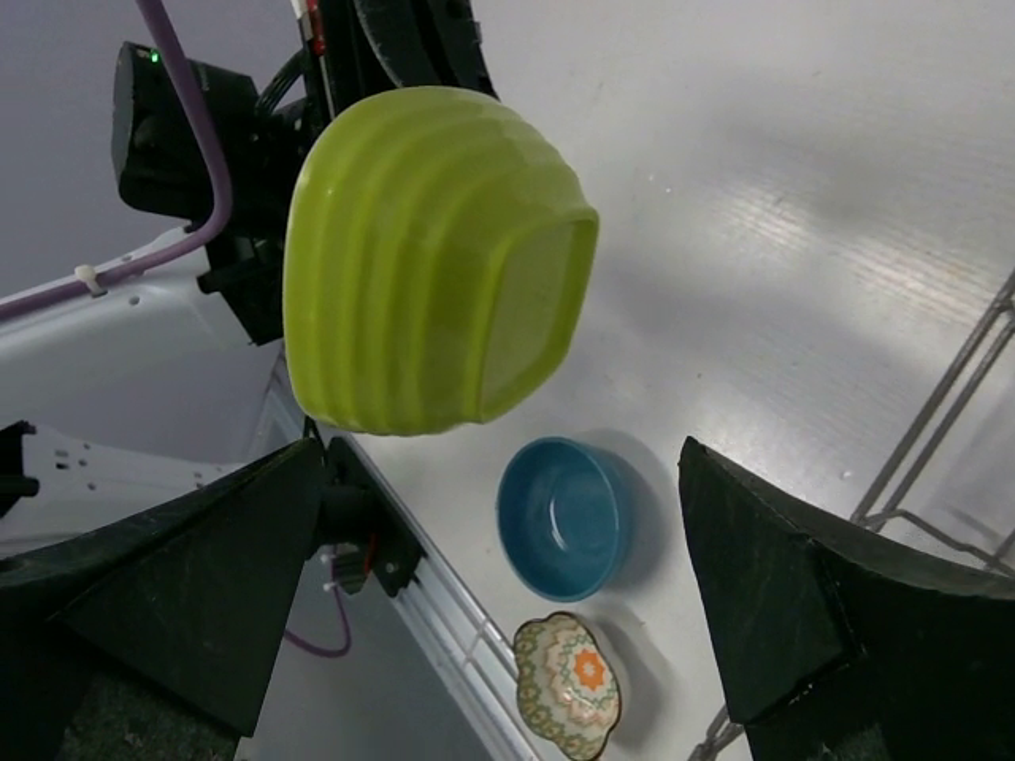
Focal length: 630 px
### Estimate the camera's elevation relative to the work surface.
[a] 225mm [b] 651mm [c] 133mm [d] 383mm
[d] 383mm

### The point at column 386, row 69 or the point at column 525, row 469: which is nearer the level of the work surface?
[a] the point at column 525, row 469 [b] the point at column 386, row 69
[a] the point at column 525, row 469

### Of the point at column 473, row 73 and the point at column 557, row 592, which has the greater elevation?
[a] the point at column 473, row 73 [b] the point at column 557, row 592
[a] the point at column 473, row 73

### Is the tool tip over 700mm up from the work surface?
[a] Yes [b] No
[b] No

